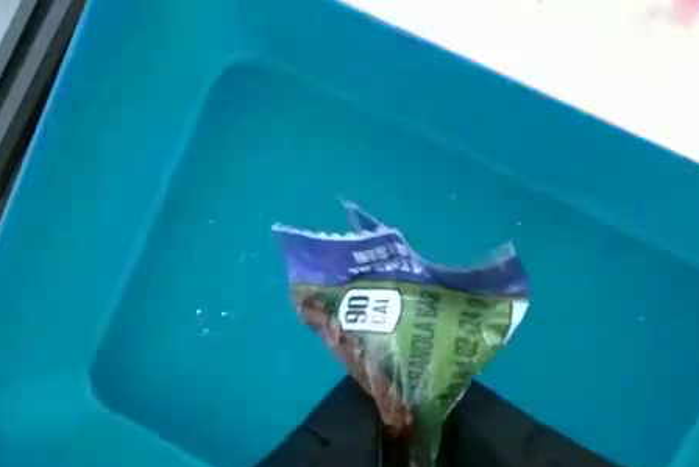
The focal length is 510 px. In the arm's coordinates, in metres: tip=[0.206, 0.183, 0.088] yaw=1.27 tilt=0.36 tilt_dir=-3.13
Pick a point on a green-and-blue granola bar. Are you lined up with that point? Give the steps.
Green-and-blue granola bar: pixel (404, 319)
Going straight down, the gripper lands at: (397, 374)
Error right in the picture ≈ 0.002 m
Error up in the picture ≈ 0.014 m
Picture right, in the arm's axes = (cos(yaw), sin(yaw)) = (cos(1.27), sin(1.27)) = (0.296, 0.955)
Picture up, in the arm's axes = (-sin(yaw), cos(yaw)) = (-0.955, 0.296)
Move = error right × picture right + error up × picture up = 0.002 × (0.296, 0.955) + 0.014 × (-0.955, 0.296) = (-0.013, 0.006) m
Goal = tip + move = (0.206, 0.183) + (-0.013, 0.006) = (0.193, 0.189) m
Distance to move = √((-0.013)² + 0.006²) = 0.014 m
Lined up (within 0.02 m)? 0.014 < 0.02, so yes
